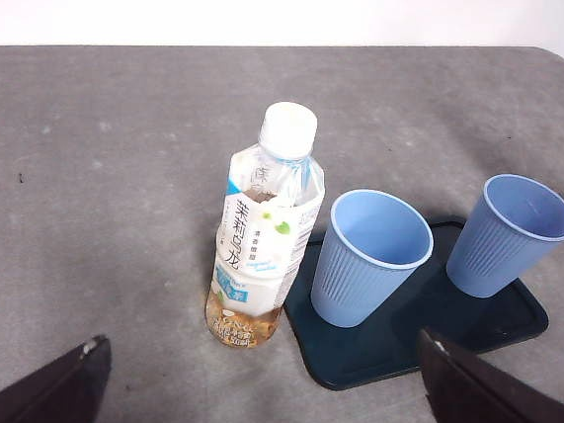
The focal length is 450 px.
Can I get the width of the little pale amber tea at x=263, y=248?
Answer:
about 5.9 cm
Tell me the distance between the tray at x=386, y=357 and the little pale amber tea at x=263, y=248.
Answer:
about 18.3 cm
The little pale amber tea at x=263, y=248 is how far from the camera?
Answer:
about 28.4 cm
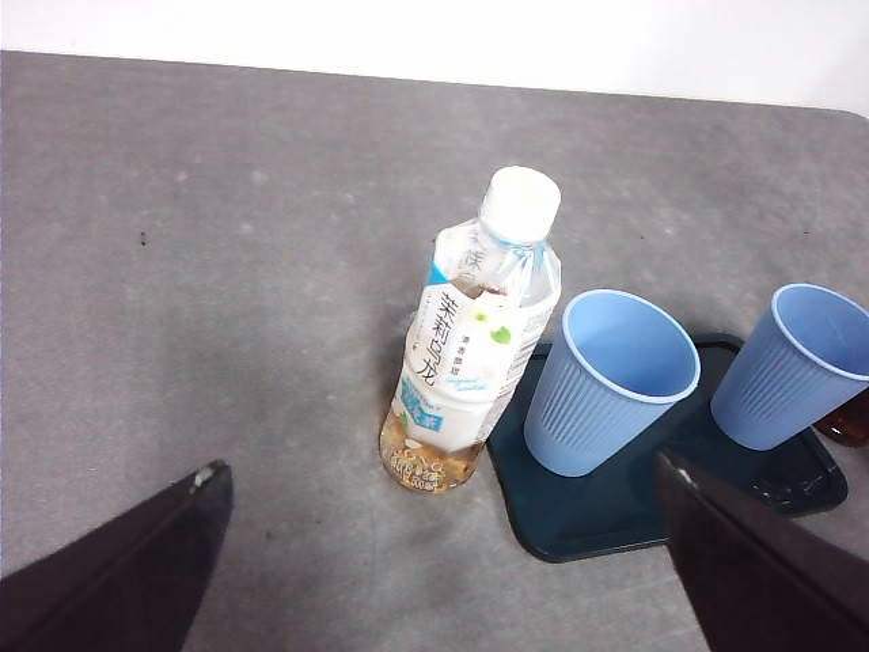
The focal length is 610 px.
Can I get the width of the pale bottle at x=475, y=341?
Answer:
about 5.9 cm
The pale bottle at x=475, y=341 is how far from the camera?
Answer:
about 27.8 cm
